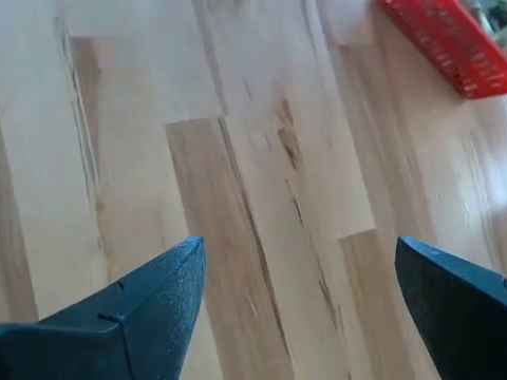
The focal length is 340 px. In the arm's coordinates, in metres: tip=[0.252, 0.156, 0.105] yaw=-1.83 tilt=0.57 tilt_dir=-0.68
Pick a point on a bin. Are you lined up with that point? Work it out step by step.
Bin: at (479, 48)
Spot straight below the gripper: (242, 246)
Error right in the image ~ 0.165 m
Error up in the image ~ 0.143 m
Image right, in the arm's axes = (cos(yaw), sin(yaw)) = (cos(-1.83), sin(-1.83)) = (-0.256, -0.967)
Image up, in the arm's axes = (-sin(yaw), cos(yaw)) = (0.967, -0.256)
Move = error right * image right + error up * image up = 0.165 * (-0.256, -0.967) + 0.143 * (0.967, -0.256) = (0.096, -0.196) m
Target = tip + move = (0.252, 0.156) + (0.096, -0.196) = (0.348, -0.040) m
Length of the move = sqrt(0.096**2 + (-0.196)**2) = 0.218 m
Lined up (within 0.02 m)? 0.218 >= 0.02, so no
